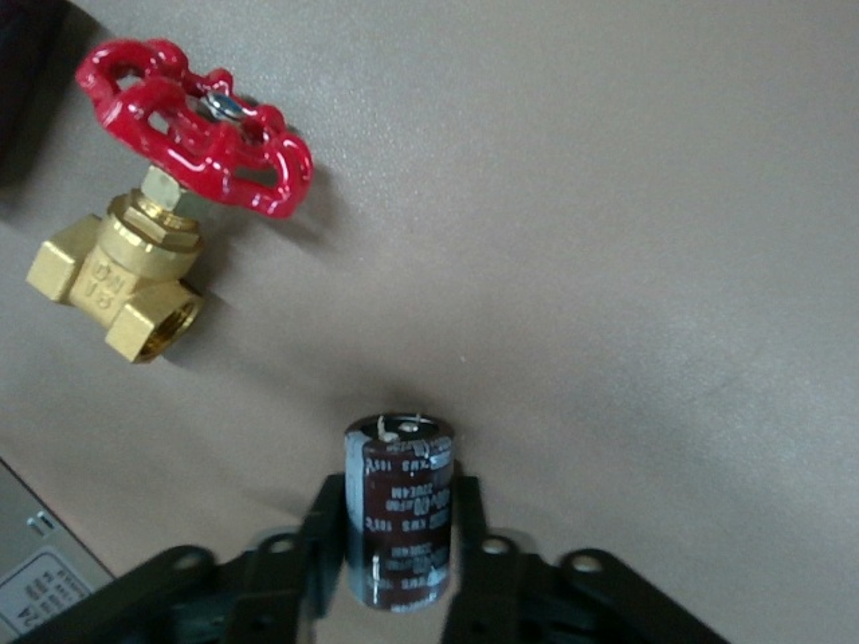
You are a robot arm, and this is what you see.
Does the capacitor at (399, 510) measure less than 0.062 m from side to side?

Yes.

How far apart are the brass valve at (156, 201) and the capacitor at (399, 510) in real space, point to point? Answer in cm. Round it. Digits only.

10

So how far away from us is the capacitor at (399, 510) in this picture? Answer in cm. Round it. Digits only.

13

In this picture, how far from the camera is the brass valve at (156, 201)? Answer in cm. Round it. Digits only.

12

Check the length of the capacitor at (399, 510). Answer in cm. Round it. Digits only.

5

